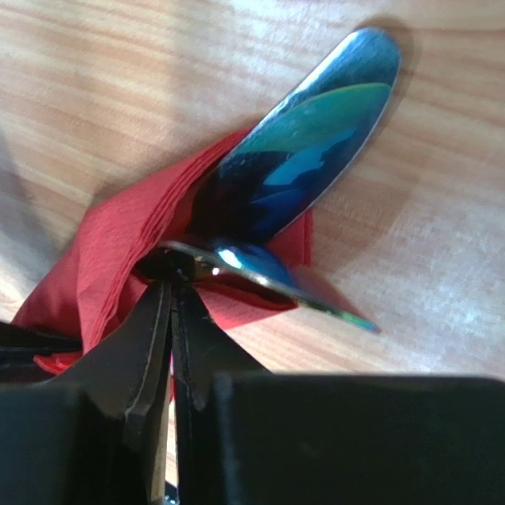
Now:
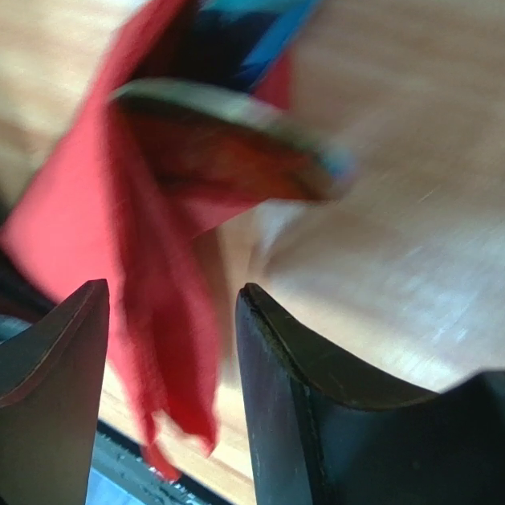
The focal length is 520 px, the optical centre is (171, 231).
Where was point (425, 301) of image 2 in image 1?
[397, 356]
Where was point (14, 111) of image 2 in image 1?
[12, 163]
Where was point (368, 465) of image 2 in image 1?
on the gripper
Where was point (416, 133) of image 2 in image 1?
[381, 216]
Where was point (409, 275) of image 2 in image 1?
[382, 334]
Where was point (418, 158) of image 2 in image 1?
[384, 237]
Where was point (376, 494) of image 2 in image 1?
on the gripper
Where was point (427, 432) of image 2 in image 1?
on the gripper
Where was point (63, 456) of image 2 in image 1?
on the gripper
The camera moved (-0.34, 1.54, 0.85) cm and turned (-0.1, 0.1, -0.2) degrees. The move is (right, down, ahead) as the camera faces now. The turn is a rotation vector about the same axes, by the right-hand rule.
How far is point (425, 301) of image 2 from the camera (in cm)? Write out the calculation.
Match in image 1: (397, 356)
Lens distortion: small
Without the rotation = (397, 356) rotated by (0.1, -0.1, 0.2) degrees = (395, 356)
Parallax in y = 356 - 301 = 55 px
Pixels from centre = 356 - 231 = 125 px
Depth = (focal length × move down - pixels from centre × move ahead) / parallax = (520 × 1.54 - 125 × 0.85) / 55 = (800.8 - 106.25) / 55 = 694.55 / 55 = 12.6 cm
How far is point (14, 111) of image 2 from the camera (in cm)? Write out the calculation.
Match in image 1: (12, 163)
Lens distortion: small
Without the rotation = (12, 163) rotated by (0.1, -0.1, 0.2) degrees = (11, 161)
Parallax in y = 161 - 111 = 50 px
Pixels from centre = 161 - 231 = -70 px
Depth = (focal length × move down - pixels from centre × move ahead) / parallax = (520 × 1.54 - (-70) × 0.85) / 50 = (800.8 - (-59.5)) / 50 = 860.3 / 50 = 17.2 cm
